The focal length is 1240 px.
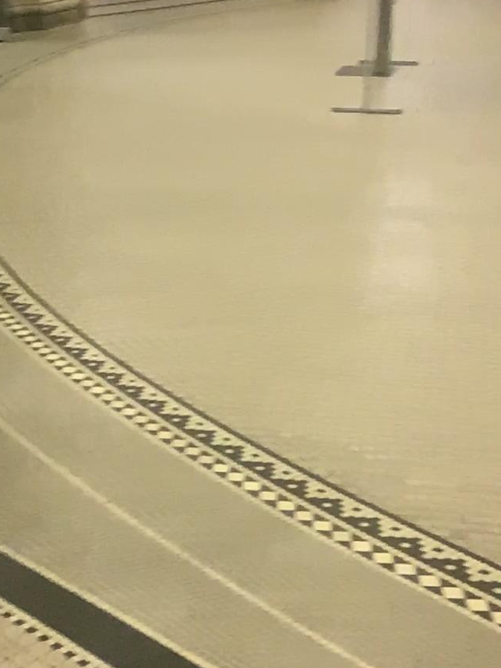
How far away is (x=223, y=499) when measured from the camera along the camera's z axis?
314cm

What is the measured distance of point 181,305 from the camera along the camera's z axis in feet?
14.5

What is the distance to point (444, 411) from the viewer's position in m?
3.63

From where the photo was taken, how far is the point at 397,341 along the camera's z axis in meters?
4.13

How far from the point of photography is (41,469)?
10.7 feet

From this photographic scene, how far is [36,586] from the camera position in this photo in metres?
2.73

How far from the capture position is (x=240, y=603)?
2.71m

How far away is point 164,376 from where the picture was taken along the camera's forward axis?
12.6 feet
